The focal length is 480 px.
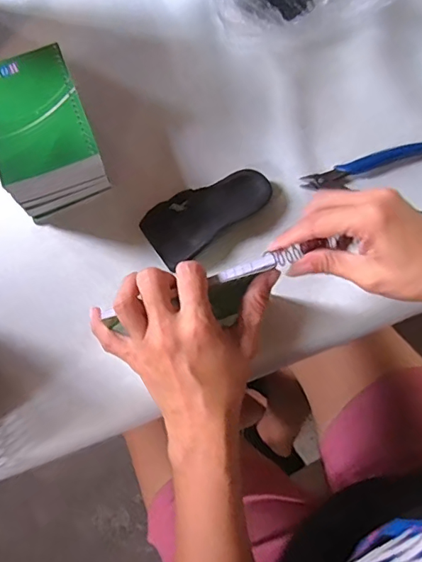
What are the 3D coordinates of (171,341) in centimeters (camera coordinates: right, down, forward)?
(-2.7, 3.8, 32.4)

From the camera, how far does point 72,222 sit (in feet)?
1.448

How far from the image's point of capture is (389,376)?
0.549 m

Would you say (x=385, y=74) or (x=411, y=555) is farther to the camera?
(x=385, y=74)

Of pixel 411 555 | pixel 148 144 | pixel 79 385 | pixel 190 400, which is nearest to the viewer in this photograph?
pixel 411 555

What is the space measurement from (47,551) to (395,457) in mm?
867

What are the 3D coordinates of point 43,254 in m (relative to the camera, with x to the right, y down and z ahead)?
(-0.154, -0.025, 0.435)

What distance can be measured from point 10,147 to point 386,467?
1.539ft

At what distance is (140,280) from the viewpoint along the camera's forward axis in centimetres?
33.3

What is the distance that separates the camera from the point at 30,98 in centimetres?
38.5

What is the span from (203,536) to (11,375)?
192 mm

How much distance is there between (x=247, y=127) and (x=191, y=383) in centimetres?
27.0

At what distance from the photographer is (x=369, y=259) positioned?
335 mm

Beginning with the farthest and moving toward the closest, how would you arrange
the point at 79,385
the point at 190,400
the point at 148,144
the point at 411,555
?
the point at 148,144 > the point at 79,385 > the point at 190,400 > the point at 411,555

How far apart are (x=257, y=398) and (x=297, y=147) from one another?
0.510 metres

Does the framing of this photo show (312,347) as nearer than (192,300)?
No

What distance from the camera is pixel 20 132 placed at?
0.375 meters

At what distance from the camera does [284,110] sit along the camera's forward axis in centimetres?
48.3

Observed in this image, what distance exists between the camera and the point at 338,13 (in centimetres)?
49.7

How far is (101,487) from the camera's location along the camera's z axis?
1112mm

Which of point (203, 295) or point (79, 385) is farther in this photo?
point (79, 385)

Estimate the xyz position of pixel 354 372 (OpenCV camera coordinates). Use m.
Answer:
(0.159, 0.098, 0.576)

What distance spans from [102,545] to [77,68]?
0.989 m
